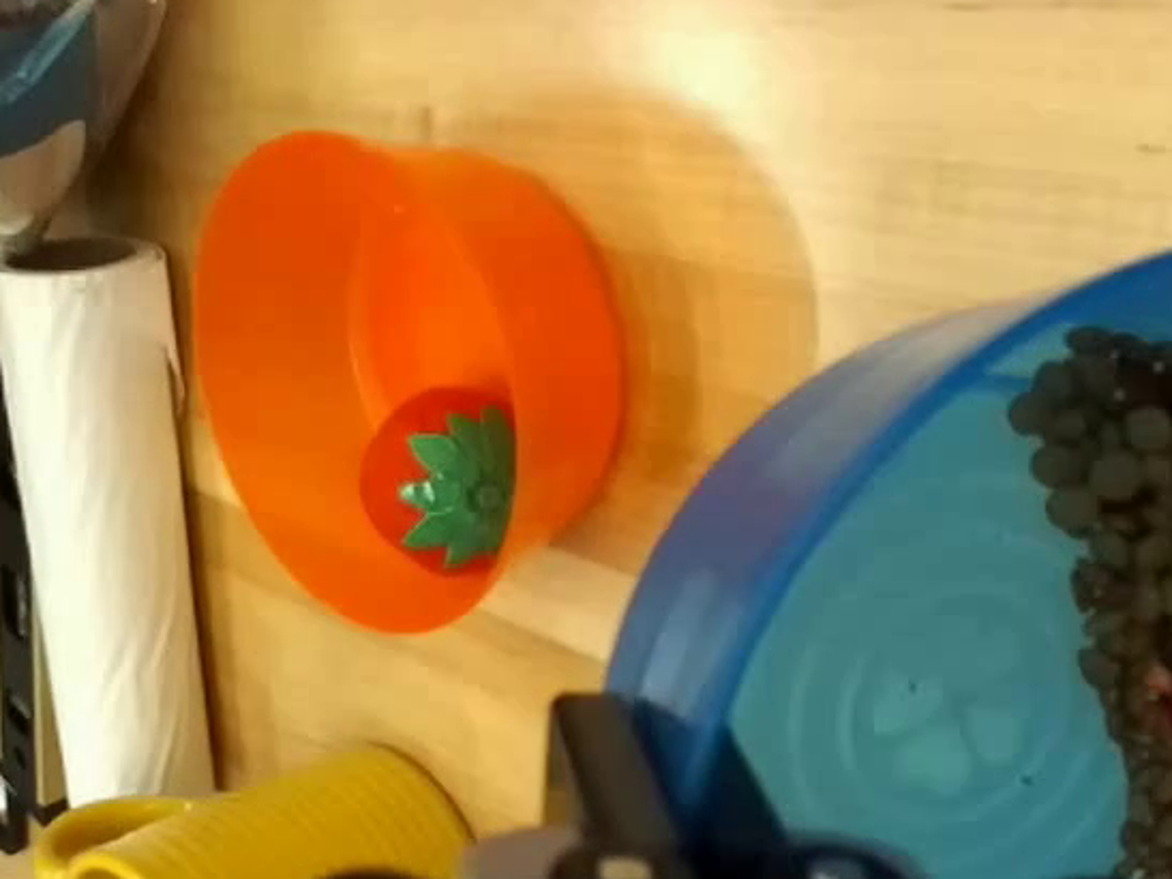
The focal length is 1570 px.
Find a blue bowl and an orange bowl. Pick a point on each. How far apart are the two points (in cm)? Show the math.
Blue bowl: at (849, 639), depth ≈ 20.3 cm
Orange bowl: at (403, 281), depth ≈ 40.1 cm
Offset across the image ≈ 10.5 cm
Depth offset = 40.1 - 20.3 = 19.8 cm
Straight-line distance = sqrt(offset across the image^2 + depth offset^2) = sqrt(10.5^2 + 19.8^2) = 22.4 cm
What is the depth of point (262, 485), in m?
0.415
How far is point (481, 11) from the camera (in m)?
0.361
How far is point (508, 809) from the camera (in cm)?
45.4
